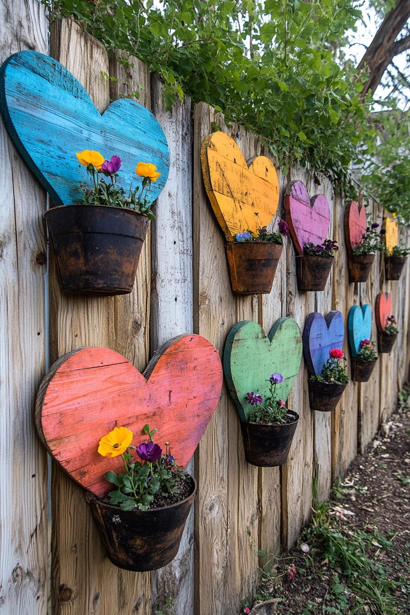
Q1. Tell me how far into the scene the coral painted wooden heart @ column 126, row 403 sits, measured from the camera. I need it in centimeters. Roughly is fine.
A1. 92 centimeters

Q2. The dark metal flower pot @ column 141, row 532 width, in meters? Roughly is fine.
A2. 0.14 meters

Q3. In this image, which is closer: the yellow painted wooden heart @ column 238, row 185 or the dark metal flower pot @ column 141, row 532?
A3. the dark metal flower pot

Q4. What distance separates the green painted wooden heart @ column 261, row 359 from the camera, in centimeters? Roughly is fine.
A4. 128 centimeters

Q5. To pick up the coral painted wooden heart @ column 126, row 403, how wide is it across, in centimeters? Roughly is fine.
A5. 35 centimeters

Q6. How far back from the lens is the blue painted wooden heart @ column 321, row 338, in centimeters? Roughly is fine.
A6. 167 centimeters

